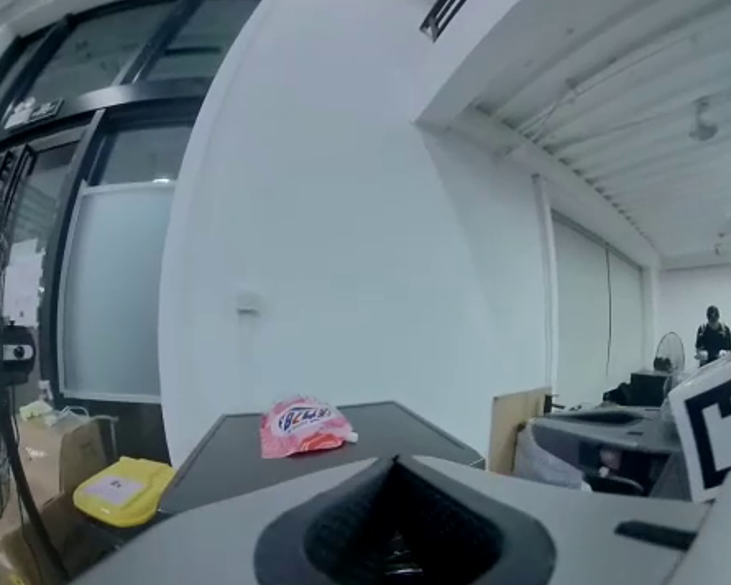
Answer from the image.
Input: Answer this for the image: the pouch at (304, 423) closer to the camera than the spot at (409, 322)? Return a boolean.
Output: true
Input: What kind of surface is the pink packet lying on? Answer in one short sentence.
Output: It is lying on a flat, dark grey tabletop.
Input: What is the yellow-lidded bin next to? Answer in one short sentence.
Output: The yellow-lidded bin is next to a brown cardboard box.
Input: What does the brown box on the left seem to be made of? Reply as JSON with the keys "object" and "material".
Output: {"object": "brown box", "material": "cardboard"}
